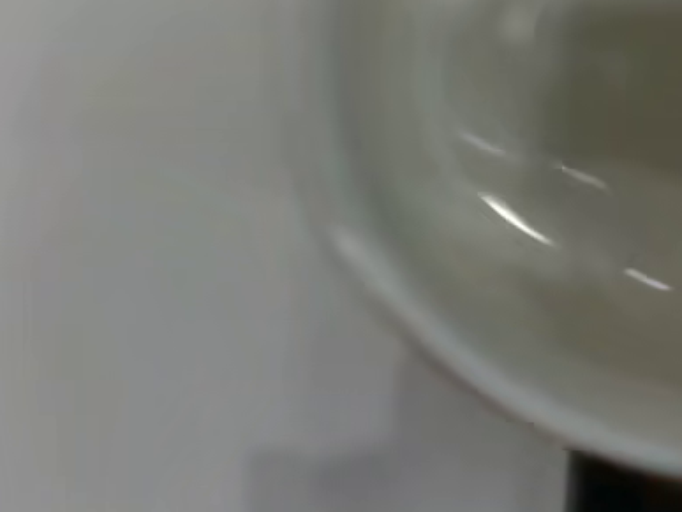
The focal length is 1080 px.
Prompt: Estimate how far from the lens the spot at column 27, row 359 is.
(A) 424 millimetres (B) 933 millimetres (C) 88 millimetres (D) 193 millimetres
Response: (D) 193 millimetres

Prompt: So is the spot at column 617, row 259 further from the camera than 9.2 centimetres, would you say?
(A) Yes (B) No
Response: (A) Yes

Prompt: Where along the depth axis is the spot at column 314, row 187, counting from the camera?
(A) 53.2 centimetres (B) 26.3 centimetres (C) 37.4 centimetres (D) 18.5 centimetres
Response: (D) 18.5 centimetres

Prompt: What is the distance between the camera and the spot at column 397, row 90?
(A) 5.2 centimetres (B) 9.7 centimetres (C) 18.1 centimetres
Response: (C) 18.1 centimetres

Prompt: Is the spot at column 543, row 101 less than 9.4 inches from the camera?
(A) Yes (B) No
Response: (A) Yes

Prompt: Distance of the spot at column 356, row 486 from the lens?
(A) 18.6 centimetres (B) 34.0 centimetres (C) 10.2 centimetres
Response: (A) 18.6 centimetres

